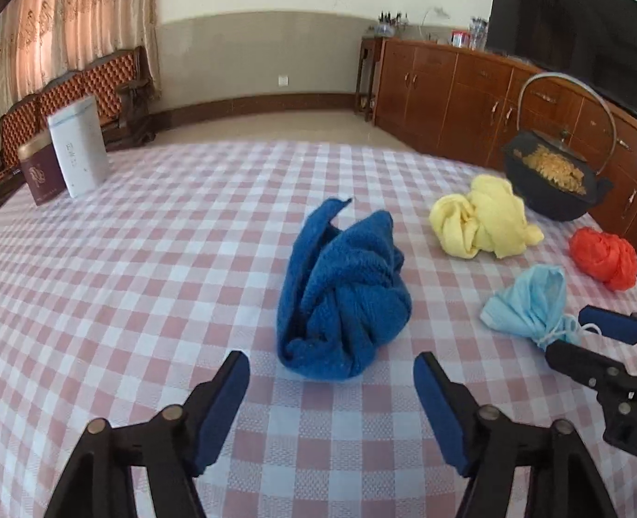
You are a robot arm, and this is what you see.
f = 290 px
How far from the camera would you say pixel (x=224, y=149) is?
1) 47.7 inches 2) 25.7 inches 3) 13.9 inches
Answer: 3)
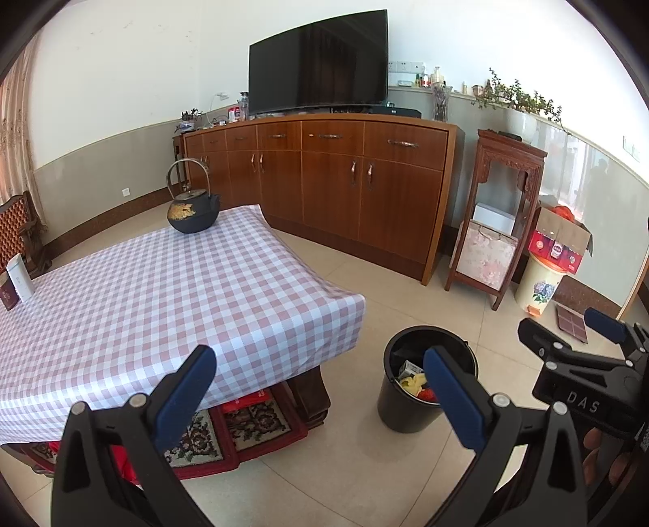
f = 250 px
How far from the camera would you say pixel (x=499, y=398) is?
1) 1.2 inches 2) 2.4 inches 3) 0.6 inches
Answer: 2)
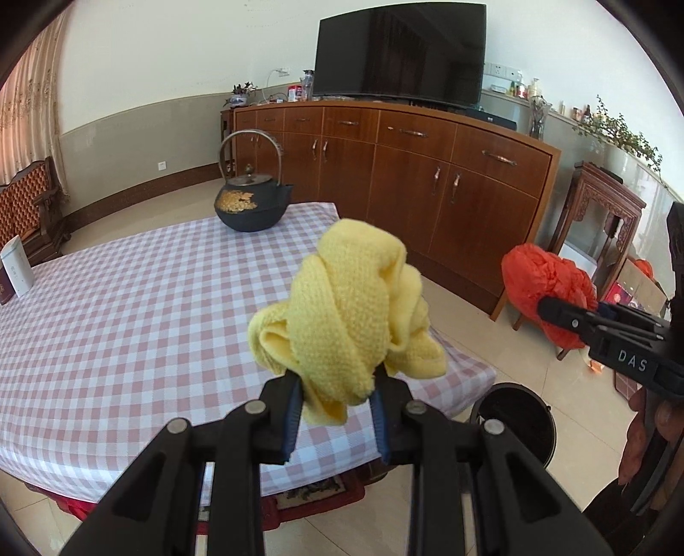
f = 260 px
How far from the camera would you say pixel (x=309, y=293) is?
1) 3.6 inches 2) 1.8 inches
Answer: 1)
